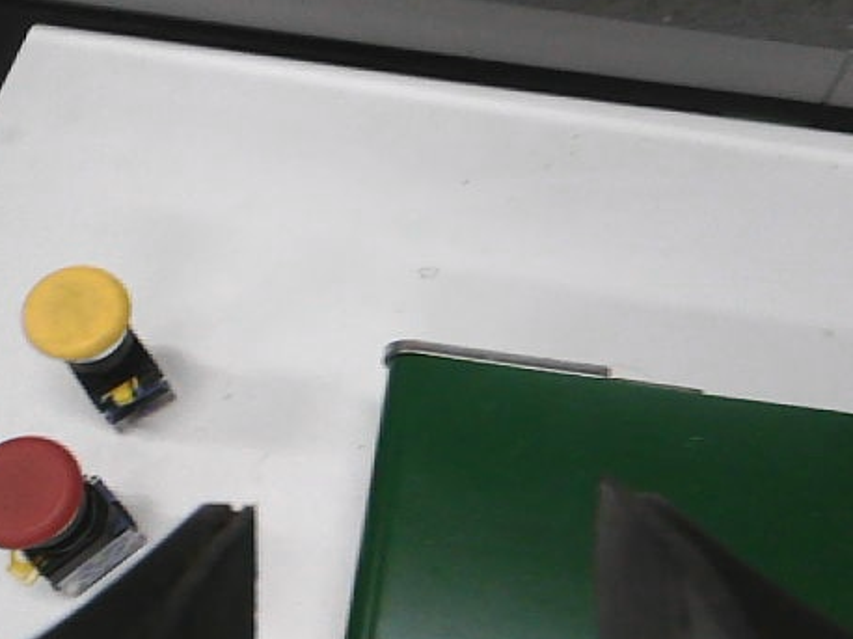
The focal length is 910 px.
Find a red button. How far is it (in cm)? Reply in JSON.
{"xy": [21, 498], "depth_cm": 29.7}
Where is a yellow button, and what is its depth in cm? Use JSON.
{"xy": [79, 308], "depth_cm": 32.8}
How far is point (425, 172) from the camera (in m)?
0.447
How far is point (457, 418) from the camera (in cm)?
31.7
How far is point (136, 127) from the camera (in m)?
0.457
